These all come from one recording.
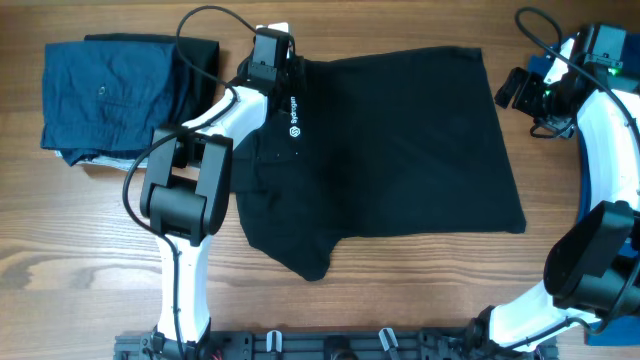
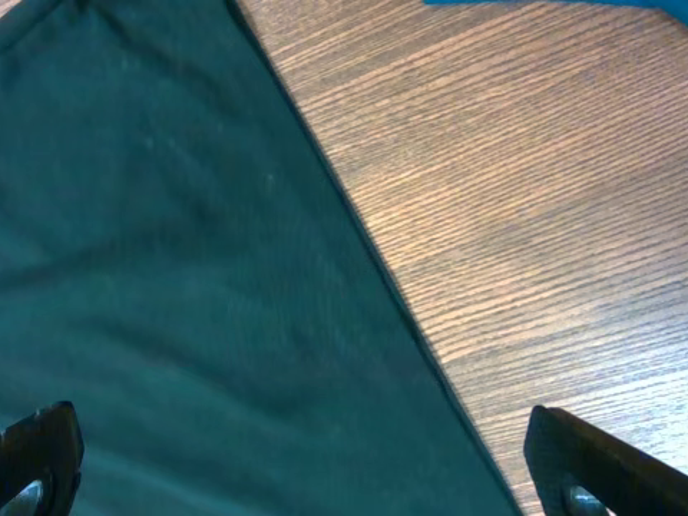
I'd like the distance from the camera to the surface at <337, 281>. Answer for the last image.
approx. 22.8 centimeters
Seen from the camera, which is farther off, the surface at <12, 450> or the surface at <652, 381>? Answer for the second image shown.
the surface at <652, 381>
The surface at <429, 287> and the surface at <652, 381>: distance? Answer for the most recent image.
approx. 10.5 centimeters
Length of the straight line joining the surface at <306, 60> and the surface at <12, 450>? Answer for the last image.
approx. 19.8 centimeters
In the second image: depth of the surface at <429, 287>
approx. 22.2 centimeters
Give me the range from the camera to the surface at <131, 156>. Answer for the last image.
approx. 23.7 centimeters
